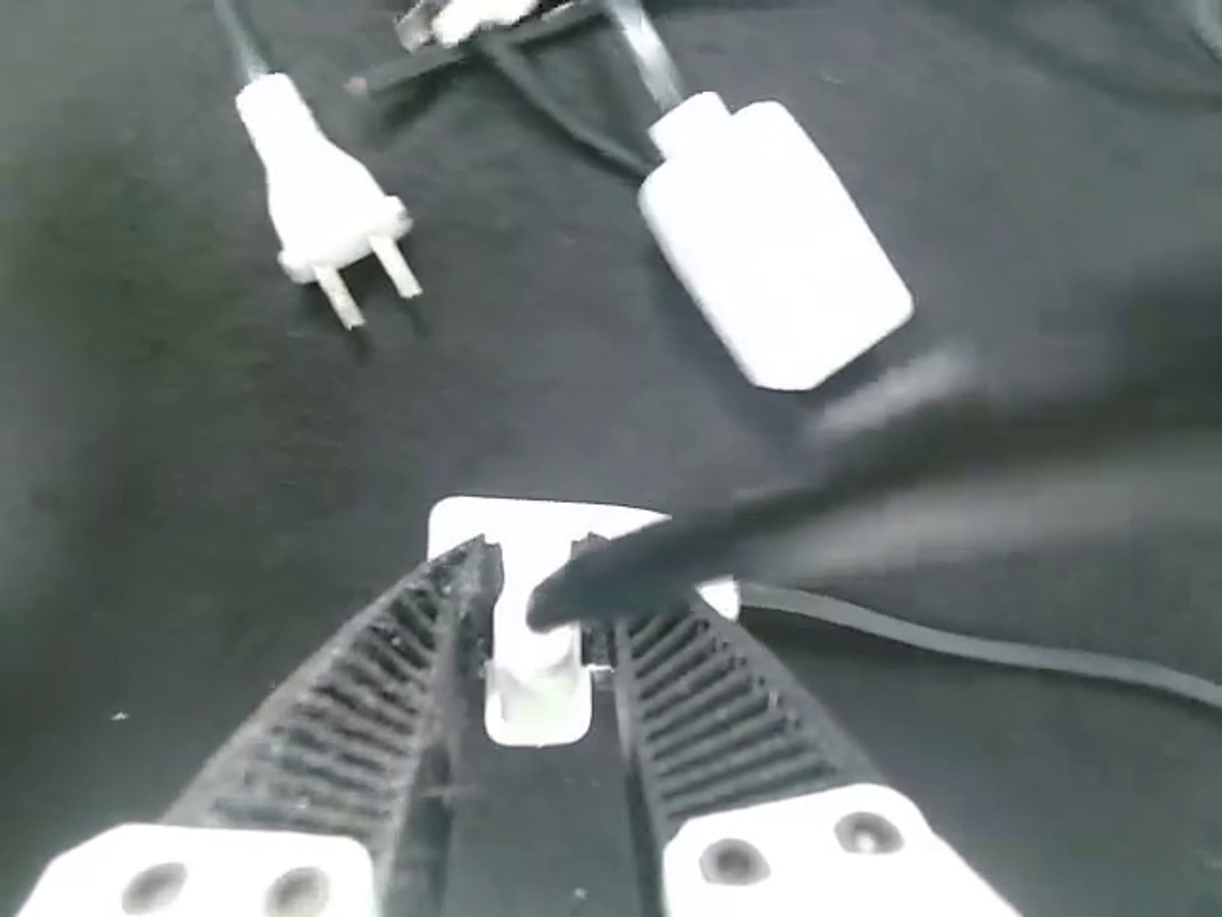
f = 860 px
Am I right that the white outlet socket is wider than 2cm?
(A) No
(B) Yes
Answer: (B) Yes
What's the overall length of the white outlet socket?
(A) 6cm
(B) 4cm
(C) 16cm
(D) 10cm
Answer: (A) 6cm
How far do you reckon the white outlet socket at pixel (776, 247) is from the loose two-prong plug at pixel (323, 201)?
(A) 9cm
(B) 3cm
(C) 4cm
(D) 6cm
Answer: (A) 9cm
